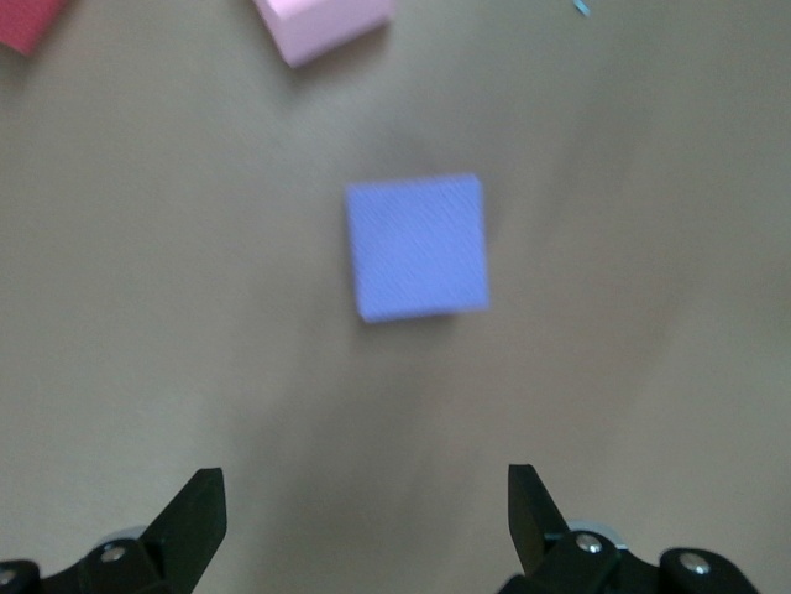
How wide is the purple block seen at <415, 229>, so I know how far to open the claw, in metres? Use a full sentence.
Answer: Width-wise, the purple block seen at <415, 229> comes in at 0.060 metres.
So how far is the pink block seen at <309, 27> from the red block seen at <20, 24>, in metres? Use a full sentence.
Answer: A string stretched from the pink block seen at <309, 27> to the red block seen at <20, 24> would measure 0.135 metres.
